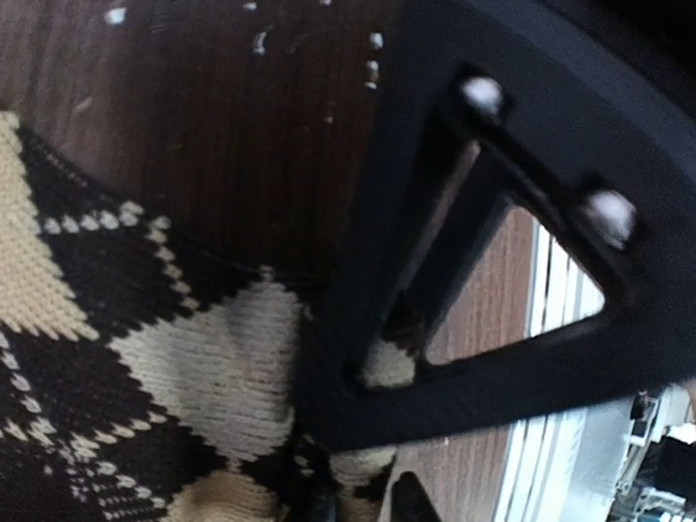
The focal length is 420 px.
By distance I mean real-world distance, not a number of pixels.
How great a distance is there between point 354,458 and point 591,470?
39.4 cm

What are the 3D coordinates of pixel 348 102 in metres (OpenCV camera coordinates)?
(0.000, -0.038, 0.095)

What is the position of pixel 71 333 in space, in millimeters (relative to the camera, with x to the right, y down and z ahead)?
(-43, 11, 55)

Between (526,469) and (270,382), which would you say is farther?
(526,469)

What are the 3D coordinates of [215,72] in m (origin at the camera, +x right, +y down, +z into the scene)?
(-0.026, -0.037, 0.073)

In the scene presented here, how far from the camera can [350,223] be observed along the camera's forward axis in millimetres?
66

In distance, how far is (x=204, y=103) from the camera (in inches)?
2.84

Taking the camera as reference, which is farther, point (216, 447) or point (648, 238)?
point (216, 447)

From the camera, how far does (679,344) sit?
0.037 metres

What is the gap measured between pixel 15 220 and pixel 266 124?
5.1cm

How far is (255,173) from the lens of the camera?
8.1 centimetres

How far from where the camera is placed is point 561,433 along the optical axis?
0.226m

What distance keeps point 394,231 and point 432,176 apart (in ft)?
0.033

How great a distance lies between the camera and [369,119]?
0.100 m

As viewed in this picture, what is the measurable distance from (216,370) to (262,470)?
0.95 inches

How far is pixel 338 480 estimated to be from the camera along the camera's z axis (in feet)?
0.249

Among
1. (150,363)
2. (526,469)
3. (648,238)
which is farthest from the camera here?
(526,469)

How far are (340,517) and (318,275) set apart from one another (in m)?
0.052

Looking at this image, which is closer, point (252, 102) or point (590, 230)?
point (590, 230)

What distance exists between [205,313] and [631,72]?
0.073 m

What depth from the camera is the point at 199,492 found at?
69 mm

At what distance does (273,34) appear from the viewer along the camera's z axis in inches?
3.14

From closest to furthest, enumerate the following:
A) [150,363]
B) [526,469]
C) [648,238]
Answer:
[648,238], [150,363], [526,469]
